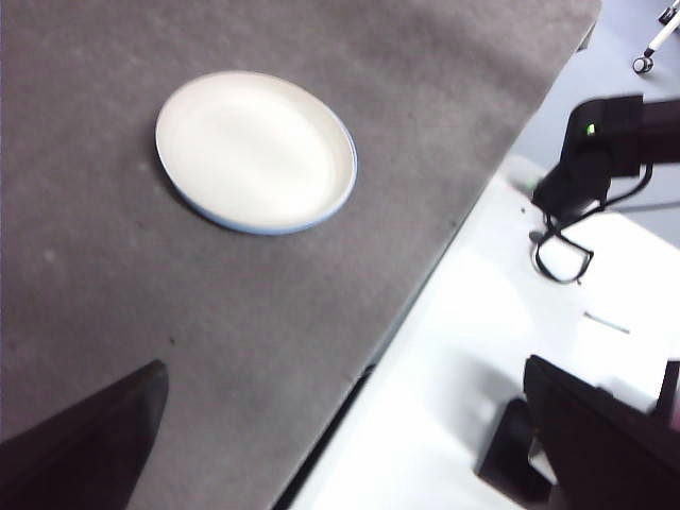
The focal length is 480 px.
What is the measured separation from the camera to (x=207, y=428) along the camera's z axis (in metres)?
0.400

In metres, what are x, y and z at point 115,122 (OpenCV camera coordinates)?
(-0.247, -0.141, 0.515)

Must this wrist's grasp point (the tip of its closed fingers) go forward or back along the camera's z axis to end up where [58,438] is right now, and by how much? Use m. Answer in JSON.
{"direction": "back", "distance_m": 0.039}

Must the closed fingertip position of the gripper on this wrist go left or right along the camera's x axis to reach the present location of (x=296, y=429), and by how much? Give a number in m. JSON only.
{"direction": "left", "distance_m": 0.045}

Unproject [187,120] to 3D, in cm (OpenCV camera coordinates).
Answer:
(-17.0, -14.4, 51.4)

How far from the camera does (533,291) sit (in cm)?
52.6

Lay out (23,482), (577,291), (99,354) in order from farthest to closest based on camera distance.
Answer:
(577,291), (99,354), (23,482)

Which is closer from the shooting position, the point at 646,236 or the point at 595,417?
the point at 595,417

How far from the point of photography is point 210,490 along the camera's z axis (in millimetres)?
380

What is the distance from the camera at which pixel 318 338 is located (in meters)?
0.455

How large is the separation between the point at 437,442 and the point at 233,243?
0.879ft

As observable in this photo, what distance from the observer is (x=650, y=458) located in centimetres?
7.6

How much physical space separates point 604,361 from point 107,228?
1.683 feet

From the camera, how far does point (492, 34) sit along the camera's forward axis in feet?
2.398

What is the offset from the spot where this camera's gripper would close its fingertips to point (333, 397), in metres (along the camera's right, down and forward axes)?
(-0.014, 0.098, 0.309)

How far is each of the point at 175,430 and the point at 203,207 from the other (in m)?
0.205

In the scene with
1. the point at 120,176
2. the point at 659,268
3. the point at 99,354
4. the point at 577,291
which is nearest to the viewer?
the point at 99,354

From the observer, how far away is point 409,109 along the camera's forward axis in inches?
24.45

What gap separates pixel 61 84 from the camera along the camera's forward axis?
20.59 inches

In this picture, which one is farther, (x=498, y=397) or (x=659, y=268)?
(x=659, y=268)

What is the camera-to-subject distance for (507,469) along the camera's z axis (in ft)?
1.376

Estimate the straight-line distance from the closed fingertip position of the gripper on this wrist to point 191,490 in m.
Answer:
0.321

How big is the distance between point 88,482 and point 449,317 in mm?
431

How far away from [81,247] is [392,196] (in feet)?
1.052

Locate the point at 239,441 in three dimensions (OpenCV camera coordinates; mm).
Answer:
(-90, 154, 401)

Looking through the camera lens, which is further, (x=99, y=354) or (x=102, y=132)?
(x=102, y=132)

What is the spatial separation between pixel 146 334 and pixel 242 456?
0.440ft
